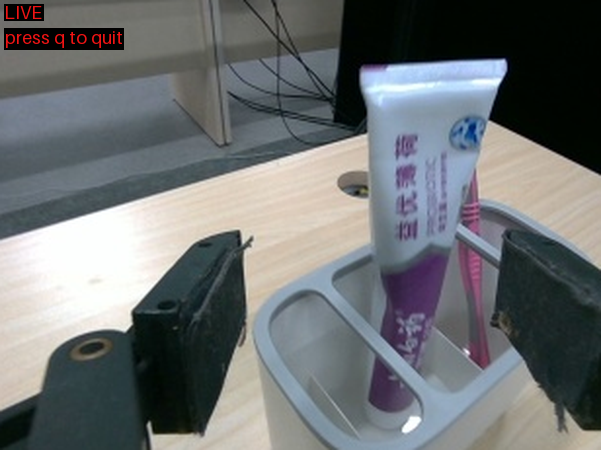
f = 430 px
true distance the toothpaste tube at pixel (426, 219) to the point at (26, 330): 27.4 cm
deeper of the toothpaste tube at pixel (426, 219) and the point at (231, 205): the point at (231, 205)
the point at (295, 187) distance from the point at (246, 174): 5.5 cm
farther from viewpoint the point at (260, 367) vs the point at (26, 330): the point at (26, 330)
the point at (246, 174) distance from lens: 44.7 cm
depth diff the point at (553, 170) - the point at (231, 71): -164.6 cm
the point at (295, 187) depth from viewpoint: 43.0 cm
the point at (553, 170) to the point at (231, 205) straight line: 36.6 cm
